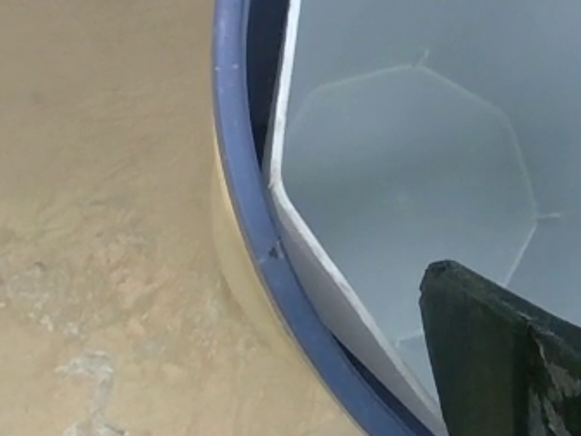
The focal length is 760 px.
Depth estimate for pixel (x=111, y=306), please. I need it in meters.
0.432 meters
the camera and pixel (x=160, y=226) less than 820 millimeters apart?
yes
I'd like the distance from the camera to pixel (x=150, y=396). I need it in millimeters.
429 millimeters
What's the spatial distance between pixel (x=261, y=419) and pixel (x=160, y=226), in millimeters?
126 millimeters
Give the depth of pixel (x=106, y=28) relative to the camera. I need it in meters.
0.452 meters
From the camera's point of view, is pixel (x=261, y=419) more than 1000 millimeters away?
no
